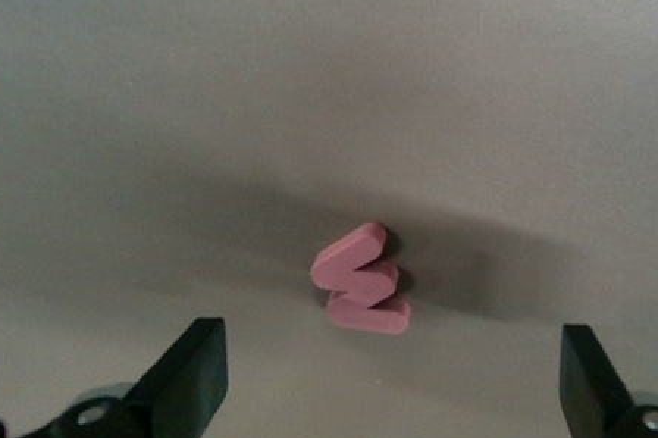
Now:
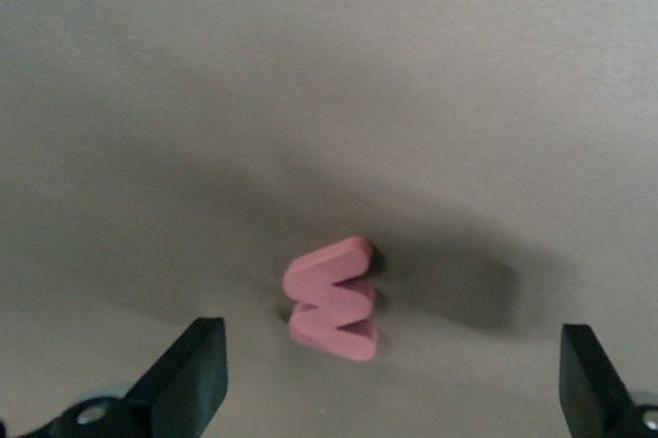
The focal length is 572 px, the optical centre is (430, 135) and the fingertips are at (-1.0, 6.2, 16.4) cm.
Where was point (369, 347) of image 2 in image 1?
[402, 321]
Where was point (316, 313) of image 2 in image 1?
[345, 297]
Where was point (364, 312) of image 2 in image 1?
[389, 291]
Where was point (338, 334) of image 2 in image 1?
[370, 313]
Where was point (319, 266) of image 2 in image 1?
[340, 255]
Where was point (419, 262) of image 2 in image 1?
[435, 243]
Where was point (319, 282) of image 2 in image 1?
[342, 270]
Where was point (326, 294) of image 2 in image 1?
[351, 279]
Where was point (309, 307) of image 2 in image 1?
[339, 293]
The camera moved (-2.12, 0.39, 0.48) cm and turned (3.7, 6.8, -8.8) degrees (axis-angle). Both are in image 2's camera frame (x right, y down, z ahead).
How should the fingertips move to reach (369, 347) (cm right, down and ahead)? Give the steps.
Same point in image 1: (402, 321)
Lens distortion: small
With the camera's turn undone = (402, 321) rotated by (-3.7, -6.8, 8.8) degrees = (300, 354)
Shift in x = 300 − 369 = -69 px
Pixels from centre = 300 − 430 = -130 px
Depth = (focal length × move right − pixels from centre × move ahead) / shift = (572 × (-2.12) − (-130) × 0.48) / (-69) = (-1212.64 − (-62.4)) / (-69) = -1150.24 / (-69) = 16.7 cm
Right of the camera = (x − centre x) × depth / focal length = (369 − 430) × 16.7 / 572 = -1.8 cm
Down from the camera = (y − centre y) × depth / focal length = (347 − 135) × 16.7 / 572 = 6.2 cm
From the fingertips = (right, down, depth) − fingertips = (-1.8, 6.2, 16.7) − (-1.0, 6.2, 16.4) = (-0.8, 0.0, 0.3) cm
Between the fingers? yes
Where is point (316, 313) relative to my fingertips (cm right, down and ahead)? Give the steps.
Same point in image 1: (345, 297)
Lens distortion: small
With the camera's turn undone = (345, 297) rotated by (-3.7, -6.8, 8.8) degrees = (244, 322)
Shift in x = 244 − 316 = -72 px
Pixels from centre = 244 − 430 = -186 px
Depth = (focal length × move right − pixels from centre × move ahead) / shift = (572 × (-2.12) − (-186) × 0.48) / (-72) = (-1212.64 − (-89.28)) / (-72) = -1123.36 / (-72) = 15.6 cm
Right of the camera = (x − centre x) × depth / focal length = (316 − 430) × 15.6 / 572 = -3.1 cm
Down from the camera = (y − centre y) × depth / focal length = (313 − 135) × 15.6 / 572 = 4.9 cm
From the fingertips = (right, down, depth) − fingertips = (-3.1, 4.9, 15.6) − (-1.0, 6.2, 16.4) = (-2.1, -1.3, -0.8) cm
Between the fingers? maybe
